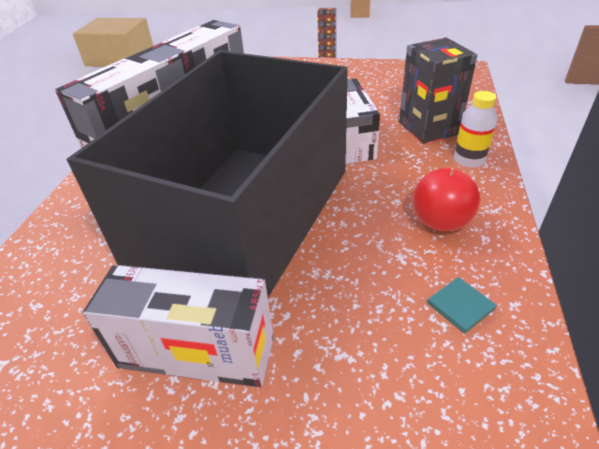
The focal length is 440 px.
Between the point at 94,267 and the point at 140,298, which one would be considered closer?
the point at 140,298

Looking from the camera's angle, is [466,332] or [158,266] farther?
[158,266]

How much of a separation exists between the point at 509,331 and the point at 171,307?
13.77 inches

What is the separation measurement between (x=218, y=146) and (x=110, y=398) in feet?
1.318

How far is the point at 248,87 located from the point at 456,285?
1.344 ft

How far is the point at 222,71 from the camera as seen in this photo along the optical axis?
66.5 centimetres

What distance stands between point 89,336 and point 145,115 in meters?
0.266

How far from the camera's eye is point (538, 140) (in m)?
2.059

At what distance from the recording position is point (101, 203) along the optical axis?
485mm

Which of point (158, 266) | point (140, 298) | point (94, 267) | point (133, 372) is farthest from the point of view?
point (94, 267)

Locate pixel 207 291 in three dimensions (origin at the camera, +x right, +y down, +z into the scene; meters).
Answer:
(-0.085, 0.062, 0.411)

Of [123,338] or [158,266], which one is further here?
[158,266]

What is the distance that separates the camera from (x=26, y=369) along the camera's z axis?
47.1 cm

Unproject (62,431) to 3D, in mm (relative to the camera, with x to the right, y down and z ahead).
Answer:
(-224, 196, 420)

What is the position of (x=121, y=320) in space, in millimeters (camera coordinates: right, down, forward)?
(-160, 86, 398)

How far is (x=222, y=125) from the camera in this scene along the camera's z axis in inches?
27.60

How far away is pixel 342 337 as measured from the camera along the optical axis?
1.576ft

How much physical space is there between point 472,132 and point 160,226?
465 mm

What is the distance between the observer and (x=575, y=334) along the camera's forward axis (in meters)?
1.002

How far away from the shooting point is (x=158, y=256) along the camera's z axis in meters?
0.509

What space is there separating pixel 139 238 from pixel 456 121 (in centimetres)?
53.7

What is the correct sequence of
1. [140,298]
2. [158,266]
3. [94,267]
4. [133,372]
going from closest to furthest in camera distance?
[140,298] → [133,372] → [158,266] → [94,267]

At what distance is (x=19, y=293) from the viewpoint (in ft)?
1.808
